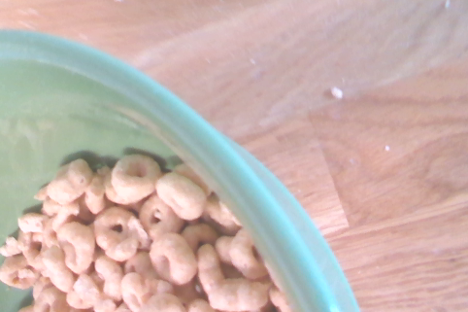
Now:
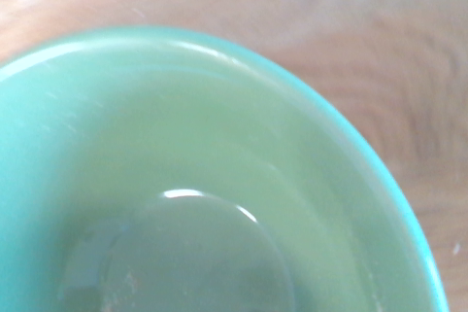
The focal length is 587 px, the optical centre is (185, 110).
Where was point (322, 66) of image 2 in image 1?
[434, 101]
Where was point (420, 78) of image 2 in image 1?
out of view
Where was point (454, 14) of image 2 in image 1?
out of view
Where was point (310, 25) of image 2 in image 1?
[419, 65]
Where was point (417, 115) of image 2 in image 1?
out of view
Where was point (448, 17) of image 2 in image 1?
out of view
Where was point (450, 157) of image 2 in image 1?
out of view
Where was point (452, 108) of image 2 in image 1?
out of view
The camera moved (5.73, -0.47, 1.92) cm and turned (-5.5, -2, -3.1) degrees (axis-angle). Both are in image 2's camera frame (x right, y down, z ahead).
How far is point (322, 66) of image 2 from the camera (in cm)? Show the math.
Match in image 1: (434, 101)
Lens distortion: small
With the camera's turn undone = (434, 101) rotated by (5.5, 2, 3.1) degrees = (462, 58)
Disparity in x = 462 − 322 = 140 px
Pixels from centre = 462 − 185 = 277 px
Depth = (focal length × move right − pixels from centre × move ahead) ÷ disparity = (587 × 5.73 − 277 × 1.92) ÷ 140 = (3363.51 − 531.84) ÷ 140 = 2831.67 ÷ 140 = 20.2 cm
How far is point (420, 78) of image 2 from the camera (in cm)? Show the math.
Match in image 1: out of view, so can't triangulate
Depth ≈ 19.8 cm
